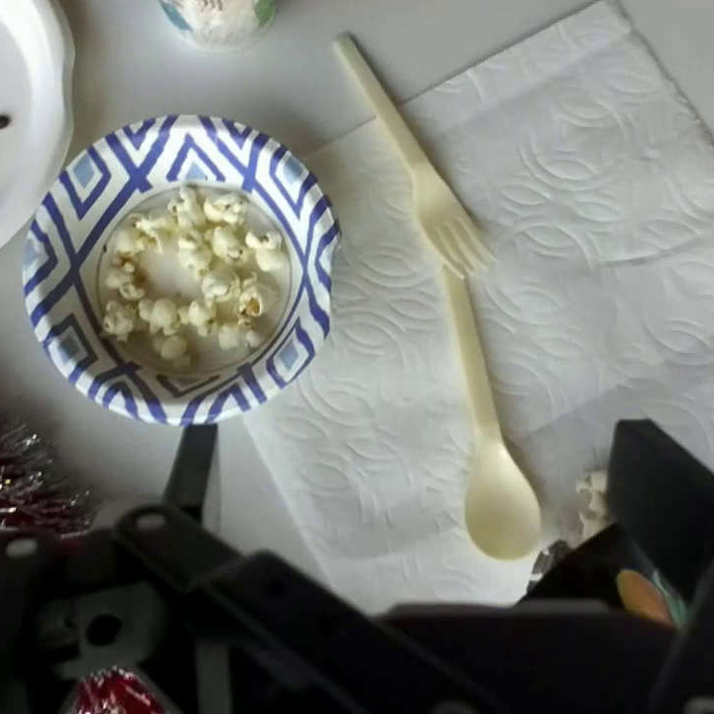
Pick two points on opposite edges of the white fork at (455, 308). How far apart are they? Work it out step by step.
Real size ≈ 22.7 cm
Edges: (403, 117), (523, 557)
Apparent size = √((523 − 403)² + (557 − 117)²) = 456 px
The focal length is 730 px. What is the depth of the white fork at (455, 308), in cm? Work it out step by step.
Depth = focal length × real size / apparent size = 730 × 22.7 / 456 = 36.3 cm
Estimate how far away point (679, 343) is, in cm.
35.5
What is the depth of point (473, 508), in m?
0.34
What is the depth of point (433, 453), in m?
0.35
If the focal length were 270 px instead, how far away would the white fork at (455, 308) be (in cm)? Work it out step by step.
Depth = focal length × real size / apparent size = 270 × 22.7 / 456 = 13.4 cm
